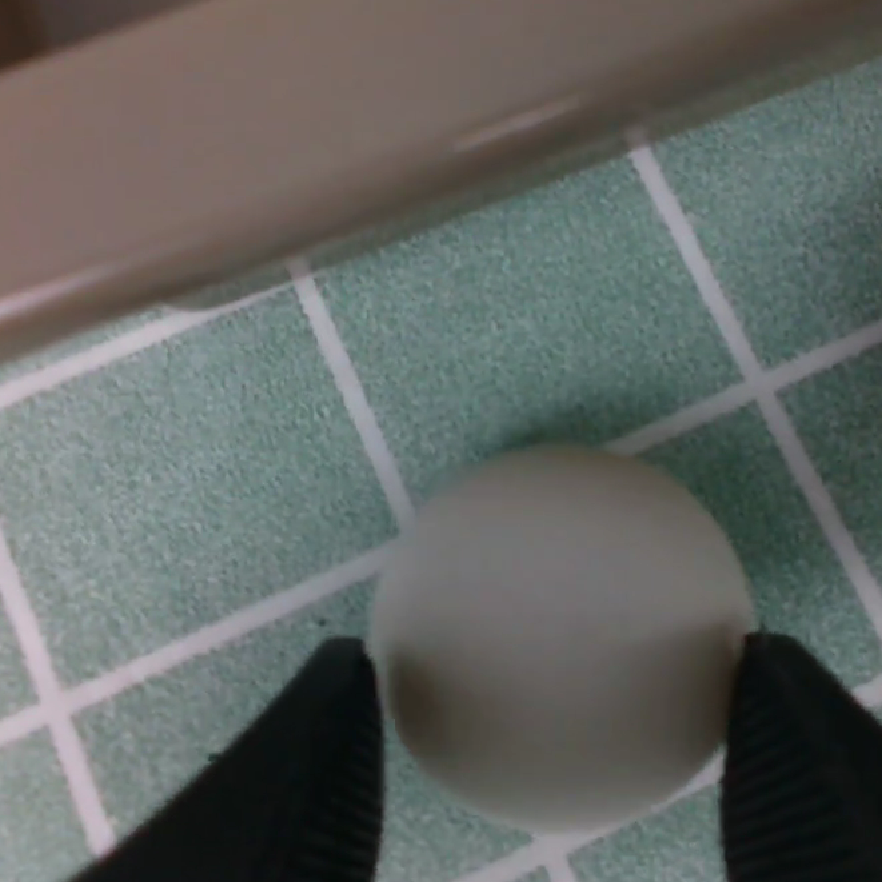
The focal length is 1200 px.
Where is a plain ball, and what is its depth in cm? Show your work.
Location: (561, 621)
Endpoints: (507, 824), (606, 454)
Size in pixels = √((606 - 507)² + (824 - 454)²) = 383 px
Actual size ≈ 3.7 cm
Distance from the camera = focal length · actual size / size in pixels = 1200 · 3.7 / 383 = 11.6 cm
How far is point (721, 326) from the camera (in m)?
0.154
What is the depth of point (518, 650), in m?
0.109
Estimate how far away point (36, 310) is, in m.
0.065
